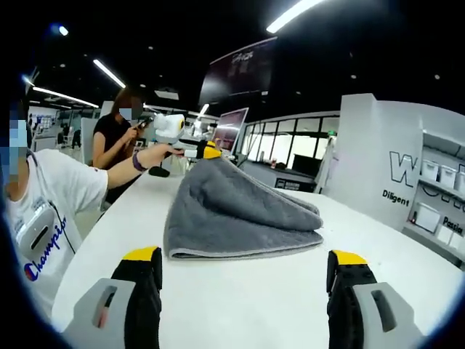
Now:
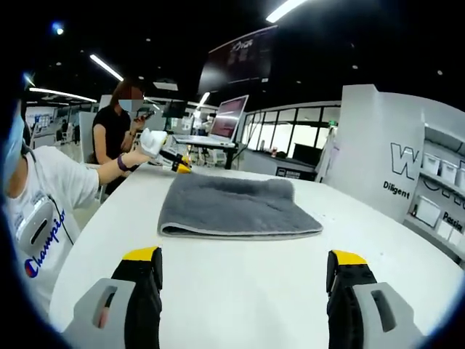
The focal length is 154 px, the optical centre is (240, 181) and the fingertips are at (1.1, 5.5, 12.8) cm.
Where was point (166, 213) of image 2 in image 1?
[172, 233]
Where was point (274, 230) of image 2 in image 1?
[280, 245]
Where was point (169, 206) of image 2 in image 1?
[175, 224]
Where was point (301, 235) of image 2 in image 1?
[304, 248]
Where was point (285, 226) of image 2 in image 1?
[289, 240]
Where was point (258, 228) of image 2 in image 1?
[265, 245]
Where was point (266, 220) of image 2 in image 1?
[271, 235]
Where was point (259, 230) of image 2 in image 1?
[266, 247]
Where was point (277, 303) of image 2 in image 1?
[279, 314]
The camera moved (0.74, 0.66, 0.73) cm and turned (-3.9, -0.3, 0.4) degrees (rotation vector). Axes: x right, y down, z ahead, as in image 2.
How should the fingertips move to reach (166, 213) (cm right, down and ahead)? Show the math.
Match in image 1: (172, 233)
Lens distortion: too large to triangulate
Depth by eye ~ 23.9 cm
Right of the camera ~ -12.9 cm
Down from the camera ~ 5.5 cm
Offset = (right, down, depth) - fingertips = (-12.9, 5.5, 23.9) - (1.1, 5.5, 12.8) = (-14.0, 0.0, 11.1) cm
Between the fingers? no
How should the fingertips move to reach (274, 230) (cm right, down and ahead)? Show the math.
Match in image 1: (280, 245)
Lens distortion: small
Without the rotation = (280, 245) rotated by (3.9, 0.3, -0.4) degrees = (280, 233)
Shift in x = 280 - 274 = 6 px, too small to triangulate
Depth by eye ~ 28.0 cm
Right of the camera ~ 6.4 cm
Down from the camera ~ 9.3 cm
Offset = (right, down, depth) - fingertips = (6.4, 9.3, 28.0) - (1.1, 5.5, 12.8) = (5.3, 3.8, 15.2) cm
Between the fingers? no
